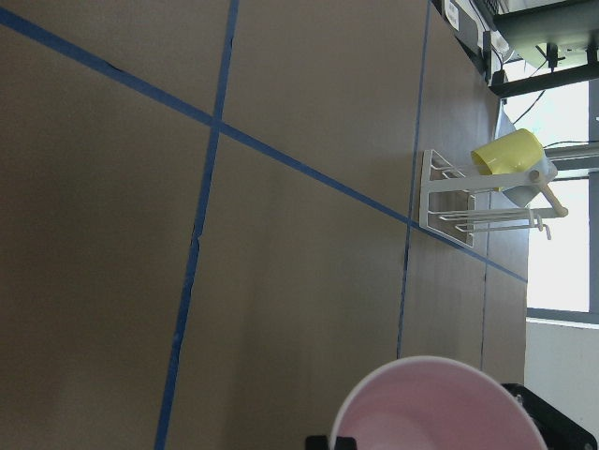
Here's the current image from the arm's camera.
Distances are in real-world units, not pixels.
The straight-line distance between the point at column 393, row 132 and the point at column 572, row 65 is 34.0 in.
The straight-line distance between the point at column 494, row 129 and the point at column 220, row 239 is 35.1 in.
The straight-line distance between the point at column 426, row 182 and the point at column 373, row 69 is 8.3 in.
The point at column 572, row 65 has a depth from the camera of 46.6 in.
